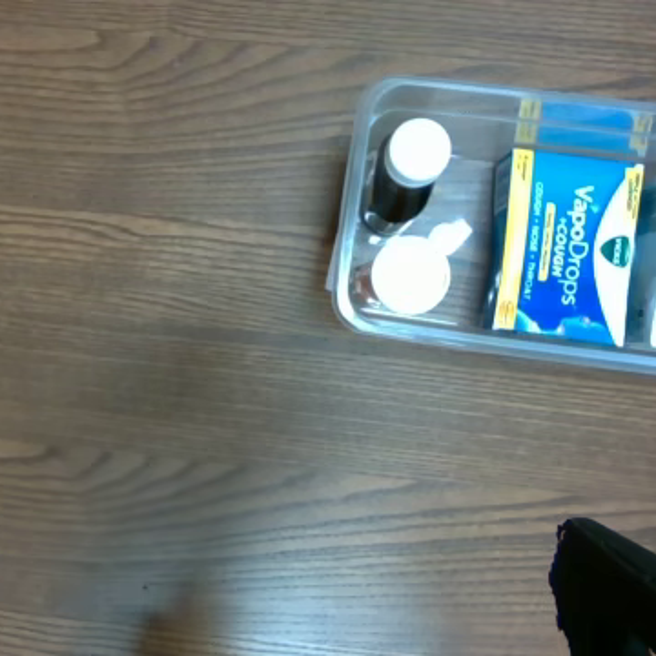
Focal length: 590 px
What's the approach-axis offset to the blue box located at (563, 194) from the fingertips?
Close to 29 centimetres.
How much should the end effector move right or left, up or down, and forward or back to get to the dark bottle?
Move 7 centimetres to the right, 2 centimetres up and 22 centimetres forward.
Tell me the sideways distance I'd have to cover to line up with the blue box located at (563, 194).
Probably 18 centimetres to the right.
